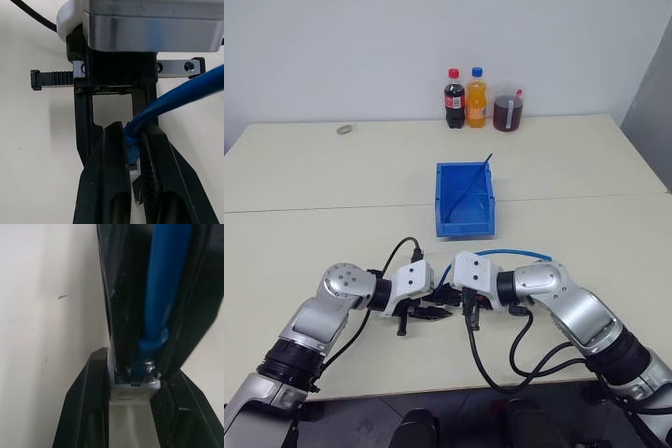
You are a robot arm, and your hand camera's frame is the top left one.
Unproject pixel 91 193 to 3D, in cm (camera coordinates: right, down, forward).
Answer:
(-0.6, 2.4, 6.2)

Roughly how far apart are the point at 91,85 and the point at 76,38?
0.027 metres

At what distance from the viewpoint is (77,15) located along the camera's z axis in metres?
0.097

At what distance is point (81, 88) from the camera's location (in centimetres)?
11.6

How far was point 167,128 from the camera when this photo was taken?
173 millimetres

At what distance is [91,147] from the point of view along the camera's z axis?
11.7 cm

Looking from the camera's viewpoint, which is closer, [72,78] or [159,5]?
[159,5]

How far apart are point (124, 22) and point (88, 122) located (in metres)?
0.067

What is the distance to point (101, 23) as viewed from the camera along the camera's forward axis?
0.202 ft

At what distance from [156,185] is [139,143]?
0.023 meters

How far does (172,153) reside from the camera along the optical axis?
70mm

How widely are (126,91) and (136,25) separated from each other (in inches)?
2.87

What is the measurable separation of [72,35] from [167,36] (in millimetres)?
63

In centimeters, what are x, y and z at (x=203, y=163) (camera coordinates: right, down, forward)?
(7.0, 4.0, 16.1)

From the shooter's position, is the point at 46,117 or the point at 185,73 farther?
the point at 46,117

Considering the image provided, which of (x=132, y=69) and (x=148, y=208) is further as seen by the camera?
(x=132, y=69)

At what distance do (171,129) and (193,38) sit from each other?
0.115 meters

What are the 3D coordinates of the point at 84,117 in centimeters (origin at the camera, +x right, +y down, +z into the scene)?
(-1.6, 0.3, 11.7)

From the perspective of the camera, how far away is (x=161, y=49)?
6.8cm

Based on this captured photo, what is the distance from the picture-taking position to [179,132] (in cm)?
17.2

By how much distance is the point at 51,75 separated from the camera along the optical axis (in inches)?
5.09

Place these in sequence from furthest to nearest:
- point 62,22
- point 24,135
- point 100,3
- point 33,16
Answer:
1. point 33,16
2. point 24,135
3. point 62,22
4. point 100,3

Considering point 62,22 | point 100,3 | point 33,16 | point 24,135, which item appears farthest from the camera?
point 33,16
